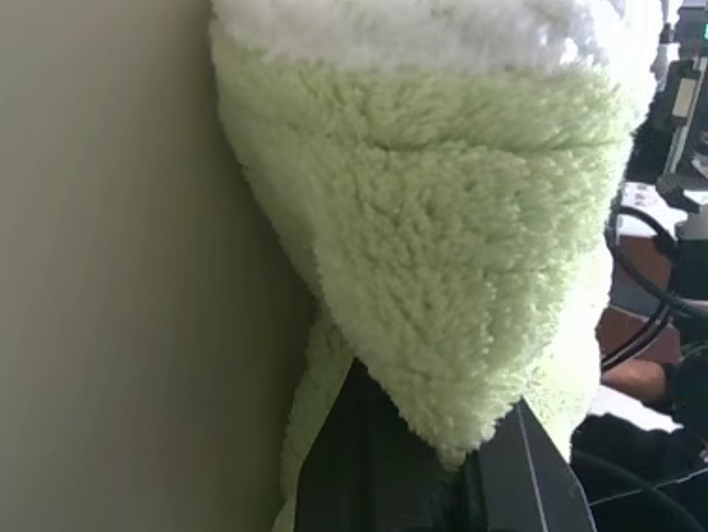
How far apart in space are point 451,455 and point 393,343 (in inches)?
0.65

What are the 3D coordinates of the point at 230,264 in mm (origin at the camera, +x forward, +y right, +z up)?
(116, -19, 0)

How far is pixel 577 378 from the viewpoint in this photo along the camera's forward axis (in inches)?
5.04

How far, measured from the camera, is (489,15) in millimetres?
73

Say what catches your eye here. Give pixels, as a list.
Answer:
- towel (440,211)

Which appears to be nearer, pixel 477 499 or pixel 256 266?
pixel 477 499

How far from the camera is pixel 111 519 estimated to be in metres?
0.10

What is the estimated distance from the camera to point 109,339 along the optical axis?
93mm

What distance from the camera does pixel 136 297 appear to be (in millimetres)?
97

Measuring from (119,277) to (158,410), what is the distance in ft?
0.07

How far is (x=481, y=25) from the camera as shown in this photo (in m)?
0.07

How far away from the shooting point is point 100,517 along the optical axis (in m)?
0.10

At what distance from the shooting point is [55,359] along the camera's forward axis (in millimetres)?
85

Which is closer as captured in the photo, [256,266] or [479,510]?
[479,510]

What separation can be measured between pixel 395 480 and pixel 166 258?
43 millimetres

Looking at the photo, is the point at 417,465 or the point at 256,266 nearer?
the point at 417,465

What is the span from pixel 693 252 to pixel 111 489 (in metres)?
0.43

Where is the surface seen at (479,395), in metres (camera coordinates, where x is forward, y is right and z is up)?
(0.090, 0.015, -0.016)
